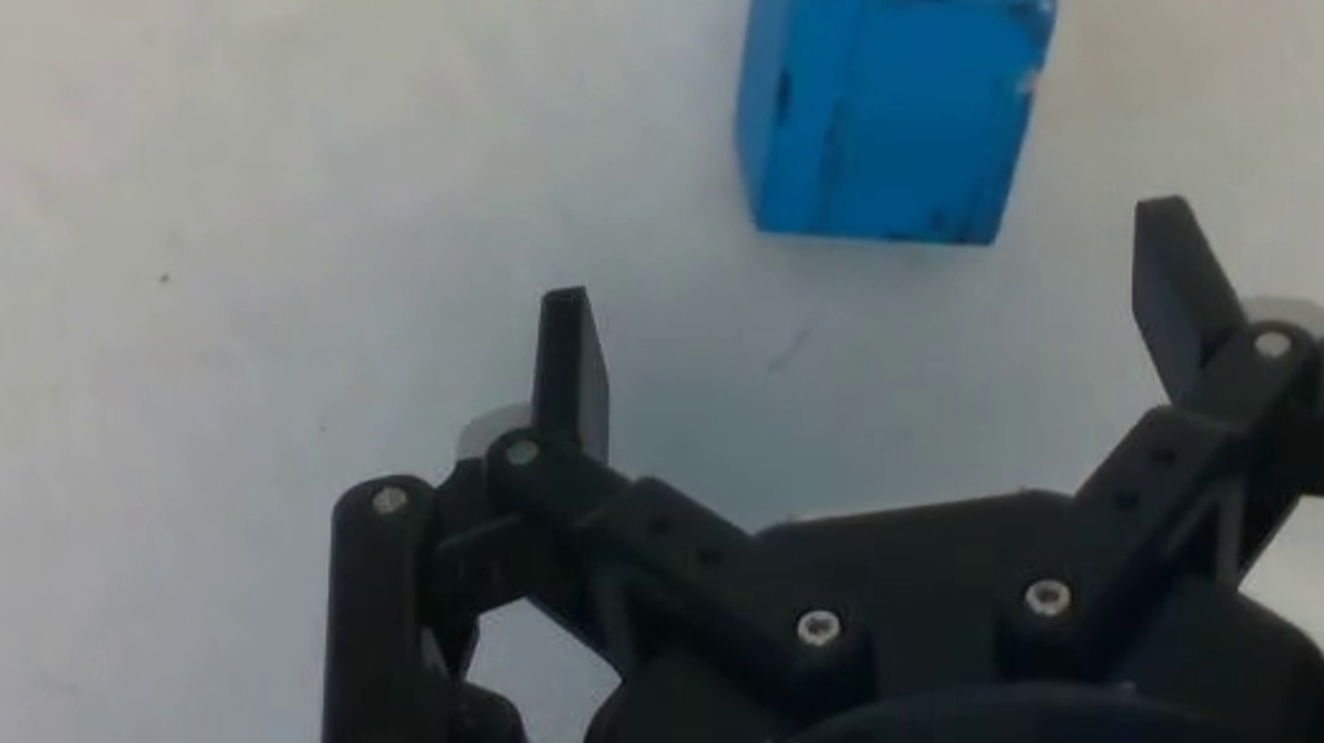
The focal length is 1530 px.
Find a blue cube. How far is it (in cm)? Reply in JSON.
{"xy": [900, 34], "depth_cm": 27.7}
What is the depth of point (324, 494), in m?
0.394
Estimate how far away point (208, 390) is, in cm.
37.3
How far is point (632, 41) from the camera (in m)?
0.327
